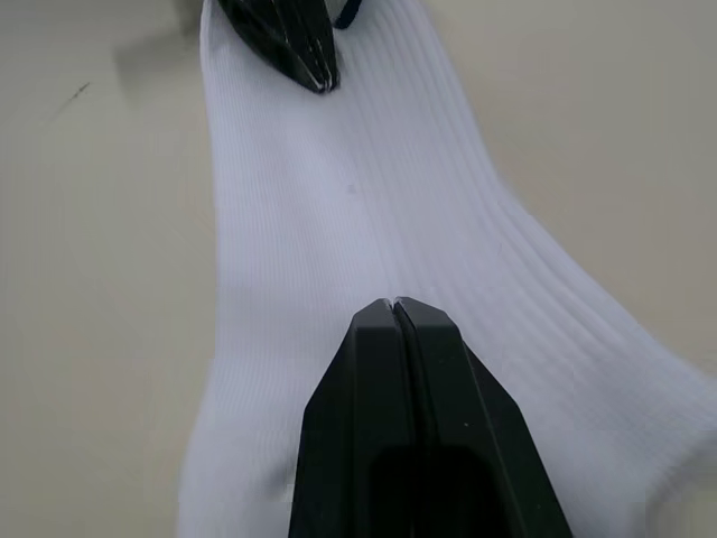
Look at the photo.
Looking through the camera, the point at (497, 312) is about 9.6 cm away.
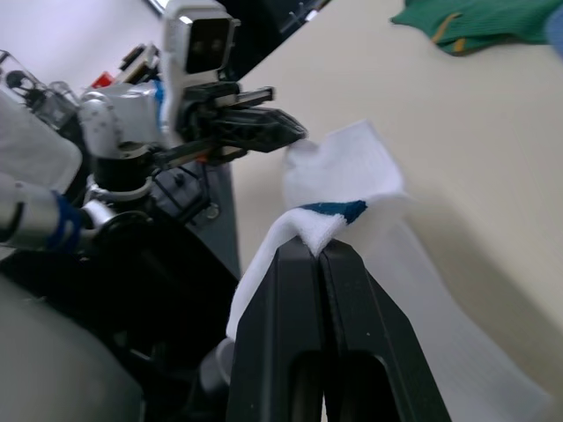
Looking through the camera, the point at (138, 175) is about 39.1 cm away.
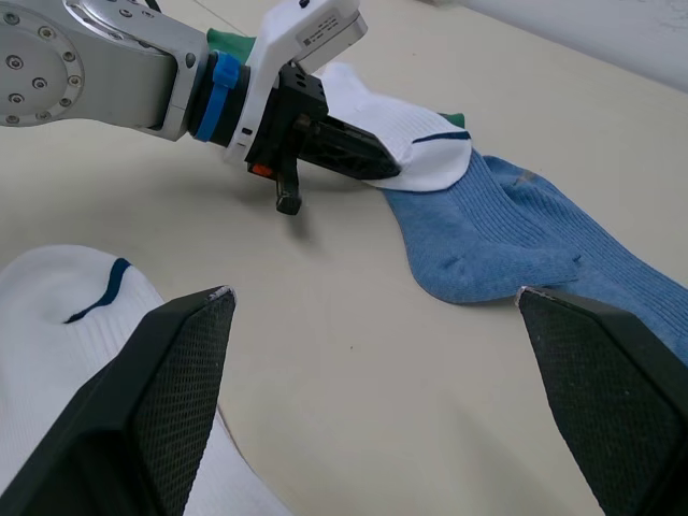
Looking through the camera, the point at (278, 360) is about 19.1 cm away.
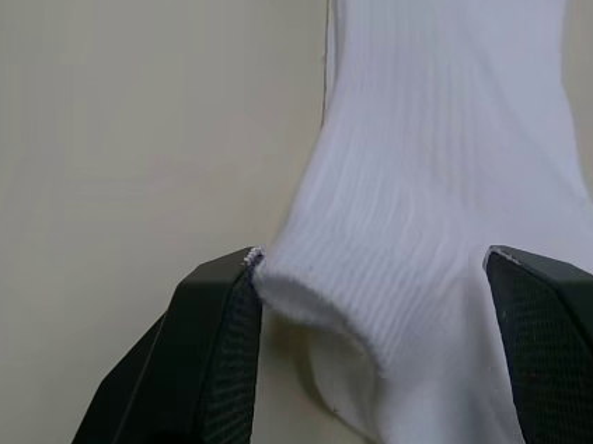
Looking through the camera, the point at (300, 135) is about 12.2 cm away.
